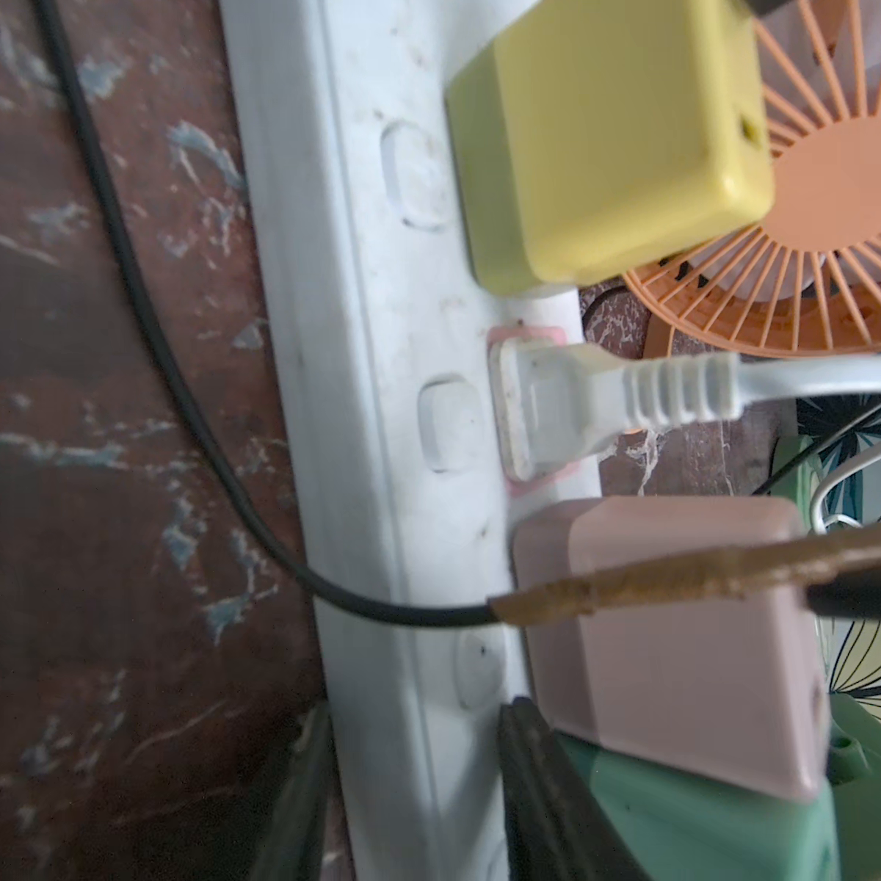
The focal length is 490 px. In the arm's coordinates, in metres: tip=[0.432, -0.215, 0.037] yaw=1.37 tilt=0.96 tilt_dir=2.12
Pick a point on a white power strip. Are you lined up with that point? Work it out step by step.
White power strip: pixel (381, 310)
Going straight down, the gripper lands at: (412, 718)
Gap right in the picture ≈ -0.019 m
Gap up in the picture ≈ 0.069 m
Picture right, in the arm's axes = (cos(yaw), sin(yaw)) = (cos(1.37), sin(1.37)) = (0.199, 0.980)
Picture up, in the arm's axes = (-sin(yaw), cos(yaw)) = (-0.980, 0.199)
Move = gap right × picture right + gap up × picture up = -0.019 × (0.199, 0.980) + 0.069 × (-0.980, 0.199) = (-0.071, -0.005) m
Target = tip + move = (0.432, -0.215) + (-0.071, -0.005) = (0.361, -0.220) m
Length of the move = √((-0.071)² + (-0.005)²) = 0.071 m
Lined up (within 0.02 m)? 0.071 ≥ 0.02, so no
